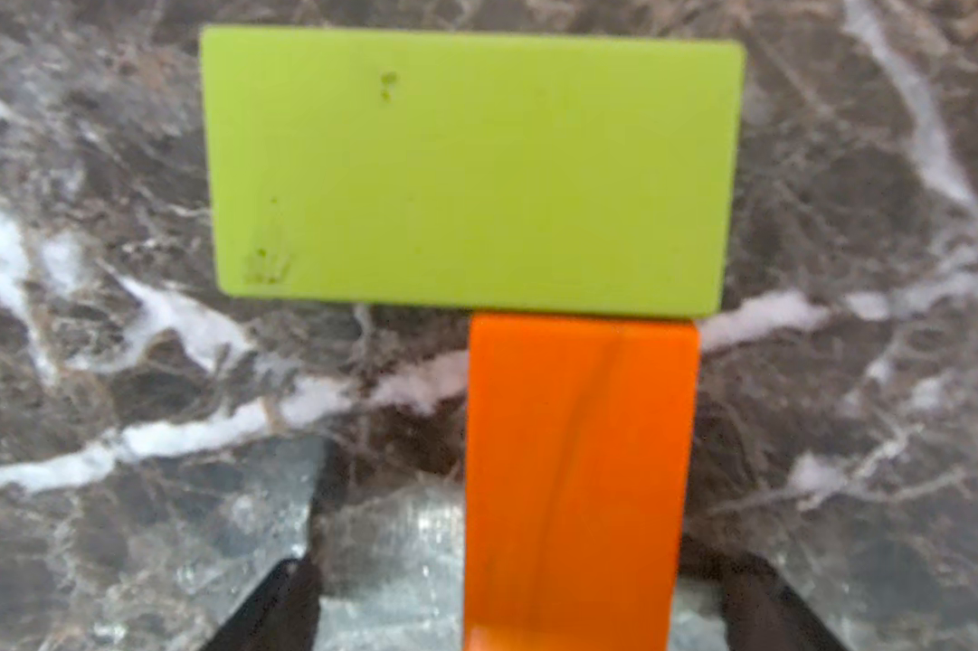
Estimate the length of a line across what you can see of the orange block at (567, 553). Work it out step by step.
True span ≈ 2.7 cm
Edge pixels: (467, 550), (676, 558)
Span in the image = √((676 - 467)² + (558 - 550)²) = 209 px
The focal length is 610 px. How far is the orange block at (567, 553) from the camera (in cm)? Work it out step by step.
Distance = focal length · true span / span in the image = 610 · 2.7 / 209 = 7.9 cm
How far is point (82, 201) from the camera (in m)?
0.088
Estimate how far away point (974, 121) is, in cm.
8.0
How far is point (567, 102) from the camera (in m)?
0.067
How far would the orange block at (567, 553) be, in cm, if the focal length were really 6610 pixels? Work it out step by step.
Distance = focal length · true span / span in the image = 6610 · 2.7 / 209 = 85.4 cm
